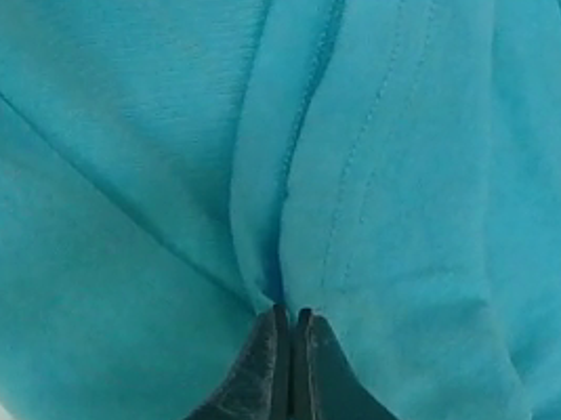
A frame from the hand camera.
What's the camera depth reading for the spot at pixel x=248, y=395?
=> Roughly 10.5 centimeters from the viewpoint.
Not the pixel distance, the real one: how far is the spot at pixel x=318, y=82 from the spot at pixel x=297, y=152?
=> ~1.5 centimeters
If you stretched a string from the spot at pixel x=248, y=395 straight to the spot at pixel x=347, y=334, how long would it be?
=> Looks like 6.4 centimeters.
